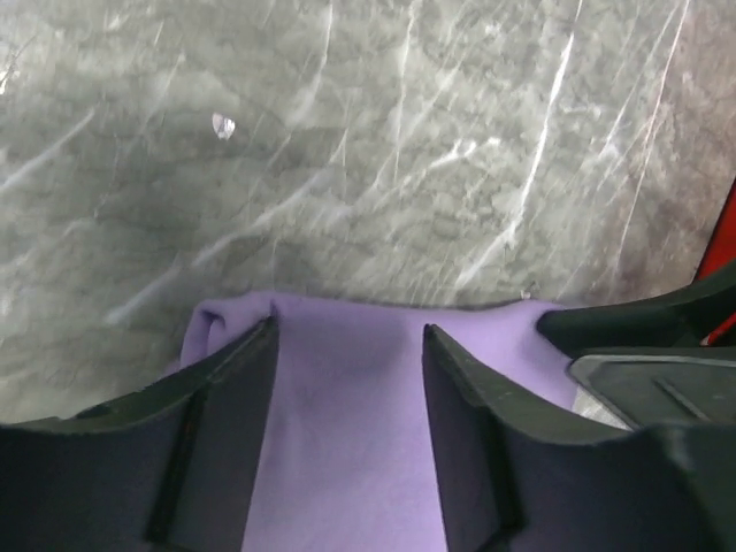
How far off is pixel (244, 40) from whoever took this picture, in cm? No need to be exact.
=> Roughly 13 centimetres.
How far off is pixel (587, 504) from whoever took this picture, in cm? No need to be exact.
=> Roughly 5 centimetres.
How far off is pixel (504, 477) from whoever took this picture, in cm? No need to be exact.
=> Roughly 6 centimetres.
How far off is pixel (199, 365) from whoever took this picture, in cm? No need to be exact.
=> Roughly 10 centimetres.
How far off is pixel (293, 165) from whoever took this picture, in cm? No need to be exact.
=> Roughly 15 centimetres.
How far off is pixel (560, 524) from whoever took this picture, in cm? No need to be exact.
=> Roughly 5 centimetres.
